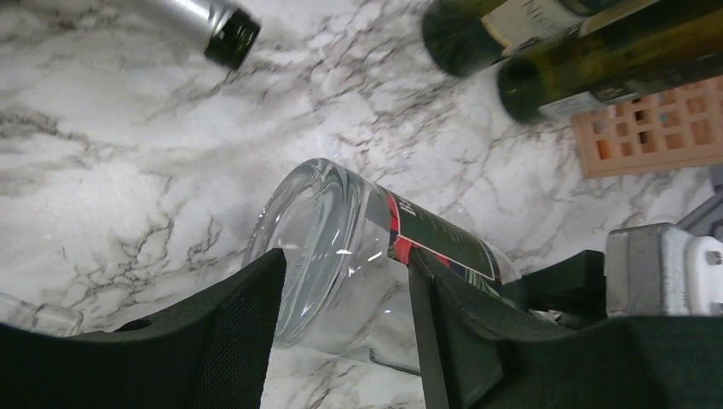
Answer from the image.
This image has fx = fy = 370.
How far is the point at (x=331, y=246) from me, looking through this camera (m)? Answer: Around 0.147 m
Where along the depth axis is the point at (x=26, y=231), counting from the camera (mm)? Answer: Around 194 mm
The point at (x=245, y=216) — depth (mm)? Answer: Around 247 mm
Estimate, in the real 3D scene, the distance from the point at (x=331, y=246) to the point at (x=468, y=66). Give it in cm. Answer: Around 23.7 cm
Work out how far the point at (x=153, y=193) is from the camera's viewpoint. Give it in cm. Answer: Around 22.2 cm
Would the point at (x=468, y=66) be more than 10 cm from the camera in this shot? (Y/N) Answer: Y
